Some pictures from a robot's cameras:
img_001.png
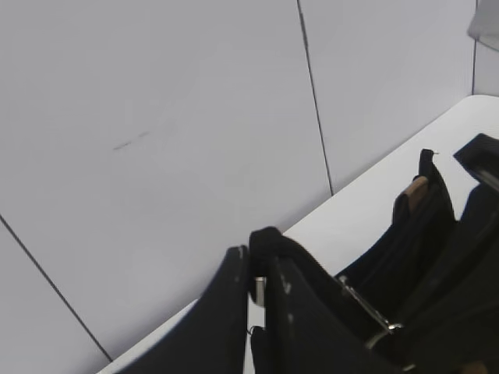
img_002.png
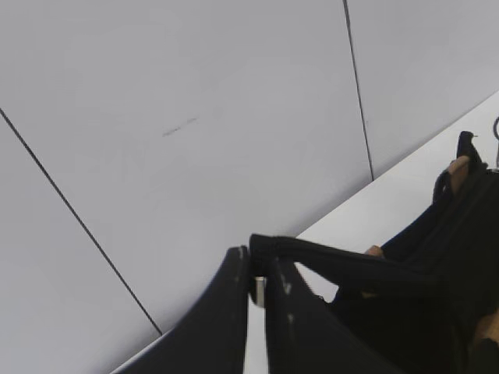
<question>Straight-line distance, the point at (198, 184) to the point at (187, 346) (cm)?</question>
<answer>Roughly 39.7cm</answer>
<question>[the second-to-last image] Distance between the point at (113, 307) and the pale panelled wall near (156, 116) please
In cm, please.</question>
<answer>Roughly 23.0cm</answer>
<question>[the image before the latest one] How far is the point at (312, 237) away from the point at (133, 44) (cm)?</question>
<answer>Roughly 34.5cm</answer>
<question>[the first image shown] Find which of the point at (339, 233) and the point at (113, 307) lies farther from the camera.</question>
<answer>The point at (339, 233)</answer>
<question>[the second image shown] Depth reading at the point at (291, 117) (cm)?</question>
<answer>Roughly 50.2cm</answer>
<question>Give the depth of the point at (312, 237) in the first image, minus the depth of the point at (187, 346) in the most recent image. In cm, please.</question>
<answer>48.2cm</answer>
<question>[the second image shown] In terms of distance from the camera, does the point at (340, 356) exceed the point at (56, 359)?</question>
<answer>No</answer>
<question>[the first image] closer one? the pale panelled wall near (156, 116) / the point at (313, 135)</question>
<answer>The pale panelled wall near (156, 116)</answer>
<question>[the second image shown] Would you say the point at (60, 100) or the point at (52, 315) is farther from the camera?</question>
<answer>The point at (52, 315)</answer>
